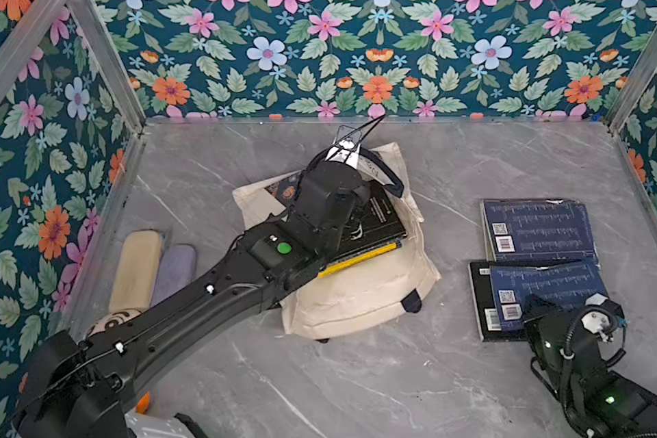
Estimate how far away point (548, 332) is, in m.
0.666
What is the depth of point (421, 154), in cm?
117.2
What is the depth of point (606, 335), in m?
0.743
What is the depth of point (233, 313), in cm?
50.8
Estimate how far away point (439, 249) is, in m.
1.012
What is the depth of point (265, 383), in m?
0.844
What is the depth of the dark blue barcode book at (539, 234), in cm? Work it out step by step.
Opposite edges: (483, 234), (595, 234)
Real size: about 21.9 cm
Size in the image = 595 - 483 = 112 px
Focal length: about 500 px
Distance = focal length * real size / size in the image = 500 * 21.9 / 112 = 97.8 cm
